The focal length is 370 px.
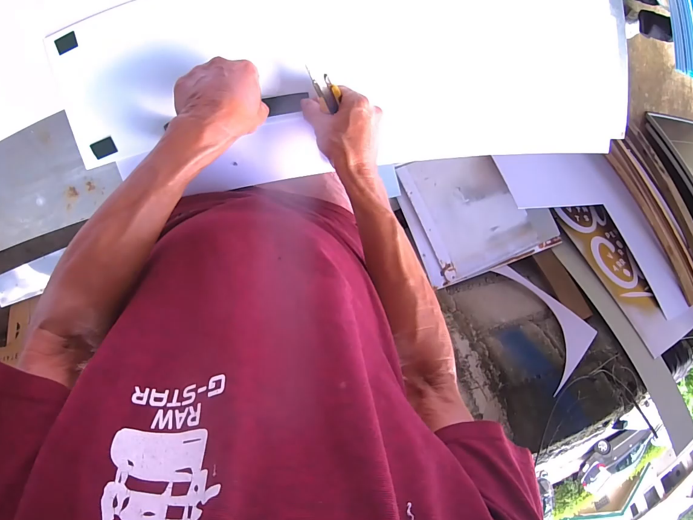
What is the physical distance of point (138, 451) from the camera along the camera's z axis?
0.15 meters

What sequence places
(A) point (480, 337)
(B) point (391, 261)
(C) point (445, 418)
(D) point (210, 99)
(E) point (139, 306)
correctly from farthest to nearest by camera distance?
(A) point (480, 337) > (B) point (391, 261) > (C) point (445, 418) > (D) point (210, 99) > (E) point (139, 306)

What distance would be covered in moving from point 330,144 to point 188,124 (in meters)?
0.15

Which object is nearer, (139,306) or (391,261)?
(139,306)

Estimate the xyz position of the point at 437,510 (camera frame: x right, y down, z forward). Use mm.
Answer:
(63, 141, 178)

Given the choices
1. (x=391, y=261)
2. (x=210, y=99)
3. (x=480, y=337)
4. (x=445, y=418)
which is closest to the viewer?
(x=210, y=99)

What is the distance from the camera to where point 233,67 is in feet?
1.00

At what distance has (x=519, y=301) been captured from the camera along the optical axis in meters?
1.19

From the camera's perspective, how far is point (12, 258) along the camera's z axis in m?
1.13

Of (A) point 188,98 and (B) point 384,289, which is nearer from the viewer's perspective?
(A) point 188,98

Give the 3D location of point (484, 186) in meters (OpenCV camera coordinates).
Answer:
(0.520, -0.271, 1.286)

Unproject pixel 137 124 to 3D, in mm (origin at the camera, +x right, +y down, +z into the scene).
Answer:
(-248, -179, 390)

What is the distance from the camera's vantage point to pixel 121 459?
14.3cm

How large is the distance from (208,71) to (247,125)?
2.73 inches

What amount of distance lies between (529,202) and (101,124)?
4.297 feet

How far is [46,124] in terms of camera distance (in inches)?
13.52

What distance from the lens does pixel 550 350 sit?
3.285 feet

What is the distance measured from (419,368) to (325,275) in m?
0.17

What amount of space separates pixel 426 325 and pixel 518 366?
76.6 cm

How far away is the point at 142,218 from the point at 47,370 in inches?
5.60

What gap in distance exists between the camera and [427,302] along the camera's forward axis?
1.273ft

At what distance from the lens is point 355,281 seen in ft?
1.11

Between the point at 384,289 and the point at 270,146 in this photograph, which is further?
the point at 270,146
